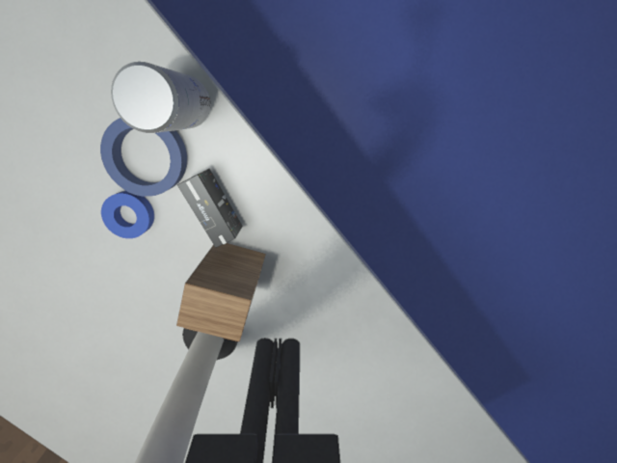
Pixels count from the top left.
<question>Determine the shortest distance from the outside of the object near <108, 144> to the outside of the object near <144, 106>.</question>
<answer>0.005 m.</answer>
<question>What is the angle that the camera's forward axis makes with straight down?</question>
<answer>19°.</answer>
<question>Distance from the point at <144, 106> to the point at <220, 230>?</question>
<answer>0.173 m.</answer>
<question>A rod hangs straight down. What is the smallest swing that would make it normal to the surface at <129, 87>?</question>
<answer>0°.</answer>
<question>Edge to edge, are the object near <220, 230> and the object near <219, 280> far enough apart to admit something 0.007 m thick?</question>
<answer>Yes.</answer>
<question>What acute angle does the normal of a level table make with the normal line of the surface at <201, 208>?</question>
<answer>0°.</answer>
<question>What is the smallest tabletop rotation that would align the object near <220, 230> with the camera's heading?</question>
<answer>26°.</answer>
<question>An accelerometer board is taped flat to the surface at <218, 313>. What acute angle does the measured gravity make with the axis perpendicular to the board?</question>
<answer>0°.</answer>
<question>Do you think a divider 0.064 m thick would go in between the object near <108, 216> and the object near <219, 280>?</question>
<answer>Yes.</answer>
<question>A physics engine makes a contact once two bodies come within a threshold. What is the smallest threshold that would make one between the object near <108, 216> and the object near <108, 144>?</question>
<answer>0.006 m.</answer>
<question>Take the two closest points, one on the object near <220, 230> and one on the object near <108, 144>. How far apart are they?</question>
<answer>0.009 m.</answer>
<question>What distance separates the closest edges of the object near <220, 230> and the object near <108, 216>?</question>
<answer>0.073 m.</answer>
